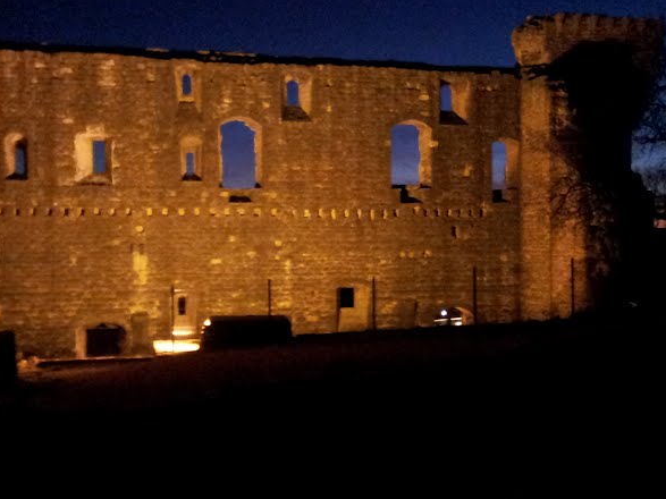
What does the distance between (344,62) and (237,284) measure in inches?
246

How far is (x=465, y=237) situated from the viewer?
19962 mm

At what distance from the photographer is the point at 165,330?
18.4 metres

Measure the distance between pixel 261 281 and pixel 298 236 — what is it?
1.49 metres

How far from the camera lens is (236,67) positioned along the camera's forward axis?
18.6 meters

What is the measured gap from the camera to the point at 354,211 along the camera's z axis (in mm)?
19376

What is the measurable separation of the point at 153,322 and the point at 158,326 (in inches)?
5.4

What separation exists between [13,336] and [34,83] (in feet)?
23.0

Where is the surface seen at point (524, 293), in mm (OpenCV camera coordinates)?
(5163, 1177, 19994)

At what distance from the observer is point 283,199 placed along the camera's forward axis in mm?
18986

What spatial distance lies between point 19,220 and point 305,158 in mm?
6941

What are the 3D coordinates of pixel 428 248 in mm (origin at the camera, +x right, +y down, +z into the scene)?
(2536, -15, 19829)

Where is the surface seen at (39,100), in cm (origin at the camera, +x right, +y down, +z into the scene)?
(-686, -349, 1773)

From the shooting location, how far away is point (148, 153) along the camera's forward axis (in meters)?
18.2

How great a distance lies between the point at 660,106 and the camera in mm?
20854

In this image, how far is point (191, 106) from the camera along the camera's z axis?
18501mm

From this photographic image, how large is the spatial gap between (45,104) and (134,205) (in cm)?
307

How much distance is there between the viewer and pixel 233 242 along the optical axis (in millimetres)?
18740
